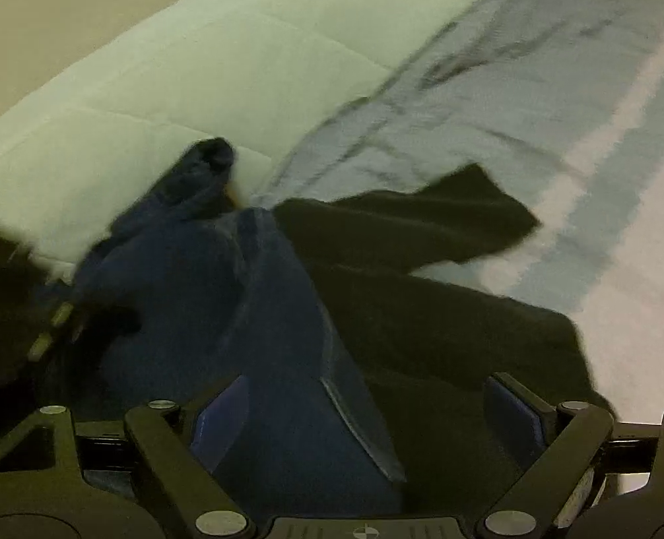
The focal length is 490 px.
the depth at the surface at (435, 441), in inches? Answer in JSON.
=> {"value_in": 12.6}
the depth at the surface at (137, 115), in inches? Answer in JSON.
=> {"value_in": 19.2}
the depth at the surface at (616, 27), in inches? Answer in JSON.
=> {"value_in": 27.0}
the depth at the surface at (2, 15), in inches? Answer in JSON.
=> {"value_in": 16.4}
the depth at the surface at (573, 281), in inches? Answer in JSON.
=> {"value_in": 17.7}
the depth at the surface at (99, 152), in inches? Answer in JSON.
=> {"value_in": 18.4}
